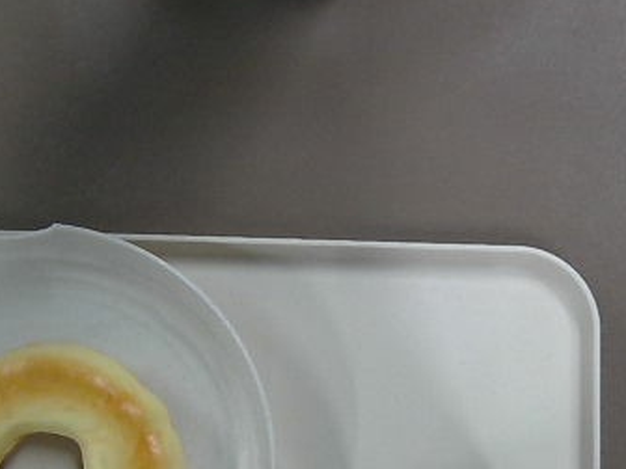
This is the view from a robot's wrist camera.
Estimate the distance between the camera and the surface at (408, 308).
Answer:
The surface at (408, 308) lies at roughly 364 millimeters from the camera.
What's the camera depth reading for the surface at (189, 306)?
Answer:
From the lens, the surface at (189, 306) is about 355 millimeters away.
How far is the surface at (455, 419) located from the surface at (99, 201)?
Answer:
Taking depth into account, the surface at (455, 419) and the surface at (99, 201) are 181 millimeters apart.
